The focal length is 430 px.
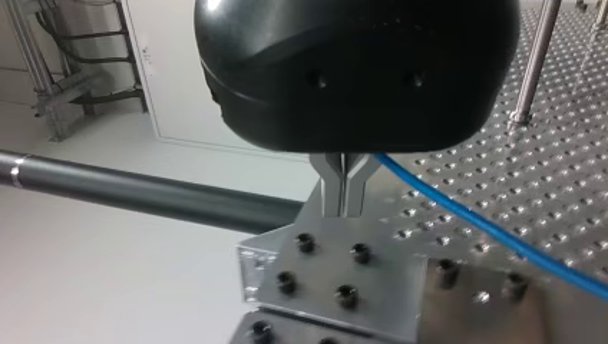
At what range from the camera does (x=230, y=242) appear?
1291mm

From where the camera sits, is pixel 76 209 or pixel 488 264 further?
pixel 76 209

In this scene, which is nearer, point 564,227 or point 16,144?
point 564,227

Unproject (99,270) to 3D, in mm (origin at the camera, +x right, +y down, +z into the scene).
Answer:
(-582, 236, 1217)

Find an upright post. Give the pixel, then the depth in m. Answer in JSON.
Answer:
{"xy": [534, 65], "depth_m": 0.328}

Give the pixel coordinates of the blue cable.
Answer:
(488, 230)

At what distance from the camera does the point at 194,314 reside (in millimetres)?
1083

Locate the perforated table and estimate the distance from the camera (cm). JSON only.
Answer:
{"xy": [459, 178], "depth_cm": 28.6}

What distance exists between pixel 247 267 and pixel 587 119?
0.297 meters

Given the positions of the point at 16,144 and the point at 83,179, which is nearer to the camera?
the point at 83,179

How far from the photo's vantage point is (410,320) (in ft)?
0.624

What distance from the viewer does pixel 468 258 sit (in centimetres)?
22.4

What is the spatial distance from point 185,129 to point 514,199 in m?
1.568

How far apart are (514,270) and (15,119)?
2.292 metres

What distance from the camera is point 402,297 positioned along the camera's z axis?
20.2 centimetres

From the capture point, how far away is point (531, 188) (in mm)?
279

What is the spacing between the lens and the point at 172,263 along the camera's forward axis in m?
1.230

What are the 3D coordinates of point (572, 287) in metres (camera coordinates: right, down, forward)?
(0.124, 0.048, 0.206)

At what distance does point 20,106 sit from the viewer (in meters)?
2.090

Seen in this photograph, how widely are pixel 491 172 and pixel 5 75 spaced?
244.7 centimetres

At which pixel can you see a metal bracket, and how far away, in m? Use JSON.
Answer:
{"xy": [337, 275], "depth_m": 0.214}
